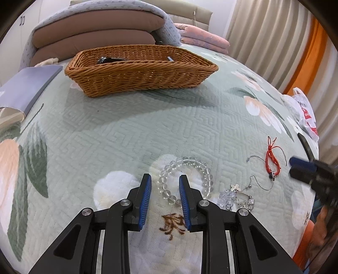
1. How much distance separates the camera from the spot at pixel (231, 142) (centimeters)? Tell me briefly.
The distance between the lens and the spot at pixel (231, 142) is 17.9 centimeters.
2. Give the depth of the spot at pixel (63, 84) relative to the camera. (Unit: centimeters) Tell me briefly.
The estimated depth of the spot at pixel (63, 84) from the camera is 20.6 centimeters.
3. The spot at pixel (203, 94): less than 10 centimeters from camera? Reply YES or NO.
NO
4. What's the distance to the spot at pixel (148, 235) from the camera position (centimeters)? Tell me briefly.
The distance between the lens and the spot at pixel (148, 235) is 9.0 centimeters.
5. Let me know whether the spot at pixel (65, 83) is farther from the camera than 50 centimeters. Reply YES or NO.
NO
